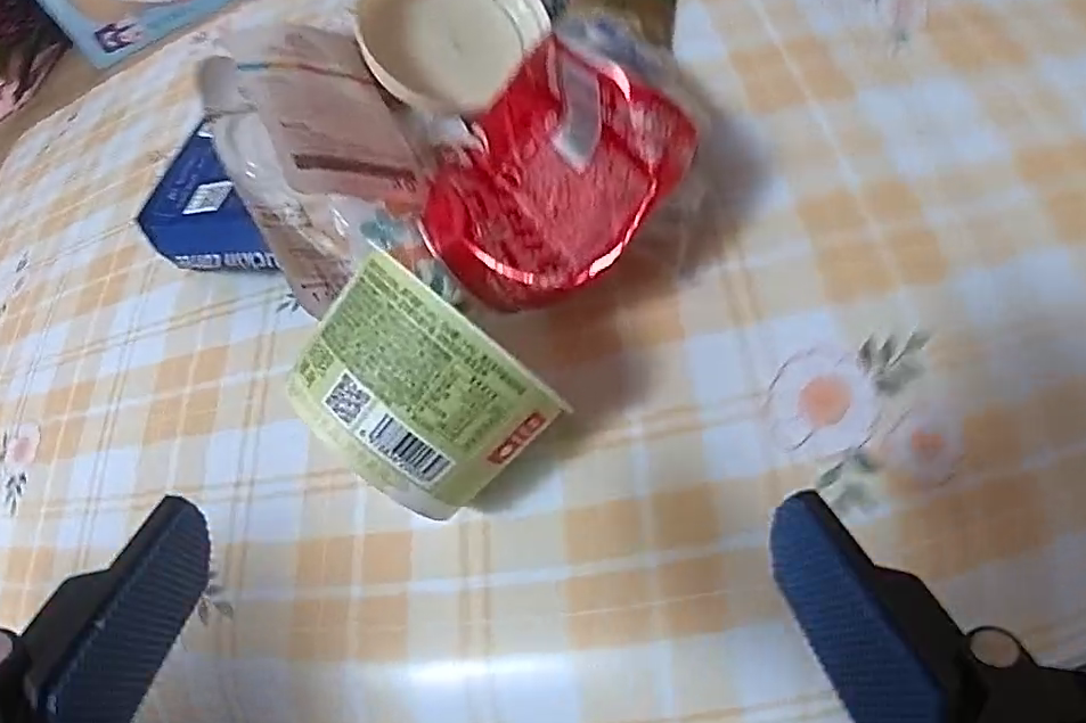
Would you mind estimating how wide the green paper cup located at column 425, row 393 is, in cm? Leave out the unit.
7.1
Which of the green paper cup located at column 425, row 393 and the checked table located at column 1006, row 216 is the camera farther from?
checked table
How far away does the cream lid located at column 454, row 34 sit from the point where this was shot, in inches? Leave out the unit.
12.3
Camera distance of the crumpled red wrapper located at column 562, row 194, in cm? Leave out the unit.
24.3
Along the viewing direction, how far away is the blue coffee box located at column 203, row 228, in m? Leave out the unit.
0.327
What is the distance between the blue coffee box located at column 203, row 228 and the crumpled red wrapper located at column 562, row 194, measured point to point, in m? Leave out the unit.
0.188
